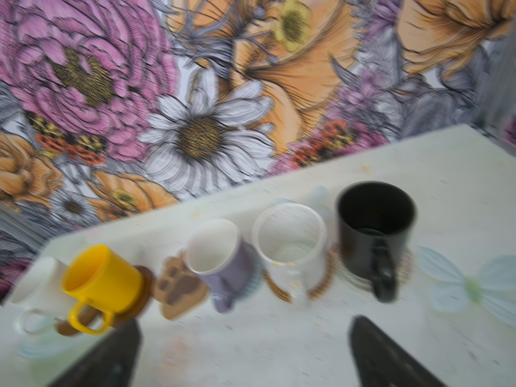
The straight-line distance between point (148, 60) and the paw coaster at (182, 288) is 383 millimeters.
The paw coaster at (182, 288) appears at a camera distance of 377 millimeters.
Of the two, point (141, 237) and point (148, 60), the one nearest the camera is point (148, 60).
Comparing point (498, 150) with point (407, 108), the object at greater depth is point (407, 108).
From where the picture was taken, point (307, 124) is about 473 millimeters away.
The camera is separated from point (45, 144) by 469 millimeters.
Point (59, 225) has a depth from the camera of 646 millimeters.
